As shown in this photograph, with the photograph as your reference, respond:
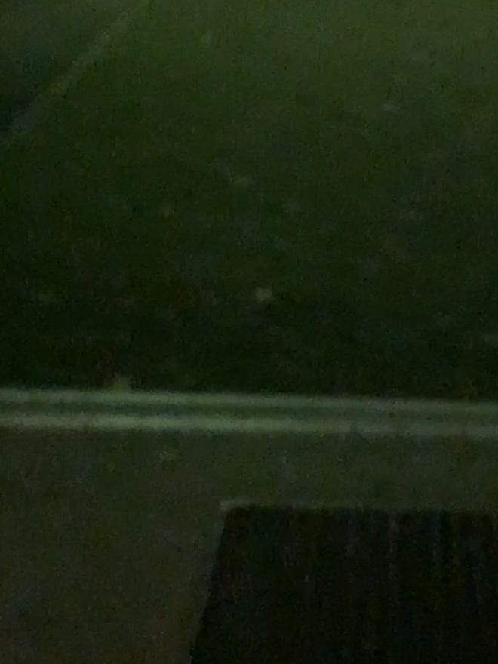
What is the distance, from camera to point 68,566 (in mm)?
2455

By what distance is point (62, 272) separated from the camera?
4.80m

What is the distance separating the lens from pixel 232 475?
8.96 feet

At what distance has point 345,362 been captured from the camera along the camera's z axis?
409 centimetres

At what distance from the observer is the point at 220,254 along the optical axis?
4.93m

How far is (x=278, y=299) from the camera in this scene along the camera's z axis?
4.53 meters

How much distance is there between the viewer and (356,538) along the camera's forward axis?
2475 millimetres

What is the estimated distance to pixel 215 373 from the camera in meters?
4.01
